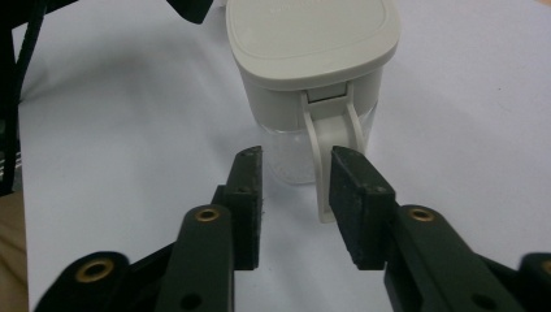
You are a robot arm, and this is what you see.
- What is the direct line distance between the spot at pixel column 124, row 16 and the handle at column 332, row 130, in cm?
- 39.3 cm
- As seen in the photo, which lies farther from the camera: the spot at pixel column 459, row 211 or the handle at column 332, row 130?
- The spot at pixel column 459, row 211
- From the viewpoint of this shot, is the spot at pixel column 196, row 128 under 30 cm away? (Y/N)
- Y
- Is the spot at pixel column 246, row 63 further away from the camera than the spot at pixel column 44, row 89? (Y/N)
- N
